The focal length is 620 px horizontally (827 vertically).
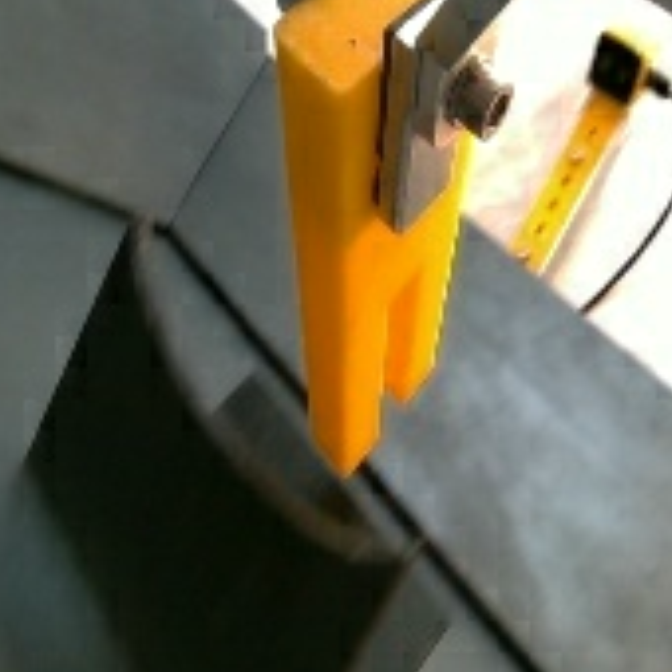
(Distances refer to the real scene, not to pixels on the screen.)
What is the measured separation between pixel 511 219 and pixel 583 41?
14.4cm

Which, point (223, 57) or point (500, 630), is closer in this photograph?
point (500, 630)

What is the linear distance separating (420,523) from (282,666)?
231mm

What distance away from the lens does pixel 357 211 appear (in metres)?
0.141

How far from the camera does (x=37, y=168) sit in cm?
39.2

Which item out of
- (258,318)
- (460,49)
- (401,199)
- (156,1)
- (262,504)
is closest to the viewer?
(460,49)

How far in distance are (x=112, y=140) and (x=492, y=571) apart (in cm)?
34.0

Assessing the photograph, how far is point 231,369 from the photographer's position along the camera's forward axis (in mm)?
392

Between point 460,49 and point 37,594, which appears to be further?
point 37,594

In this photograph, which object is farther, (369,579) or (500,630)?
(500,630)

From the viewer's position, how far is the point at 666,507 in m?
0.392

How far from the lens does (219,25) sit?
22.31 inches

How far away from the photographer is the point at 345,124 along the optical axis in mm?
122

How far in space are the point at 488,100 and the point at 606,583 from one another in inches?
12.52

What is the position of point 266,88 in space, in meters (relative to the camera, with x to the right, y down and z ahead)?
(-0.067, -0.181, 0.592)

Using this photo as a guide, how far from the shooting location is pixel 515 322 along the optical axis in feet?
1.522

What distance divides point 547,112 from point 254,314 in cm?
33.2

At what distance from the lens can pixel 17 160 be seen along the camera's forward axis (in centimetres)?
38.1

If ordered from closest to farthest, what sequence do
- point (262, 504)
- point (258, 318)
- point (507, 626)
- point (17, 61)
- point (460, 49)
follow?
1. point (460, 49)
2. point (262, 504)
3. point (507, 626)
4. point (17, 61)
5. point (258, 318)

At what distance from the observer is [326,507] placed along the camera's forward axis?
26.1cm

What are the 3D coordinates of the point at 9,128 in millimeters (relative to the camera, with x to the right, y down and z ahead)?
(-204, -97, 376)

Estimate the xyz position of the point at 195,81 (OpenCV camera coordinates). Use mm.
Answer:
(-123, -168, 532)

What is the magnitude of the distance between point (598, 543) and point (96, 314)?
1.018 ft
